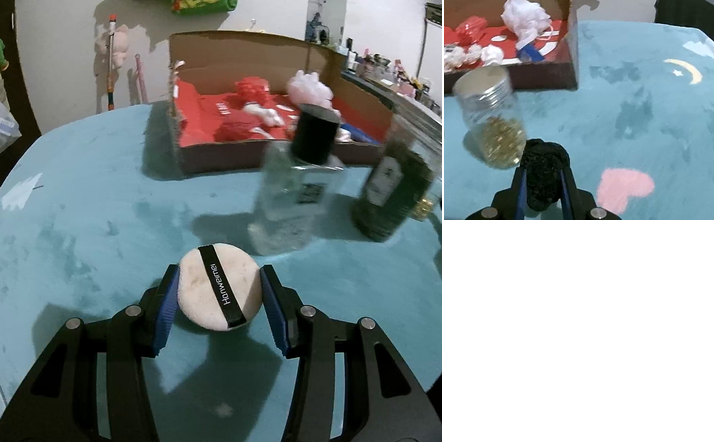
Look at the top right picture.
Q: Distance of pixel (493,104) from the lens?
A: It's 12.6 cm away.
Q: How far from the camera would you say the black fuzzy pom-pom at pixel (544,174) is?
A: 11.4 cm from the camera.
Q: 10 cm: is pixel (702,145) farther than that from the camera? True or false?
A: true
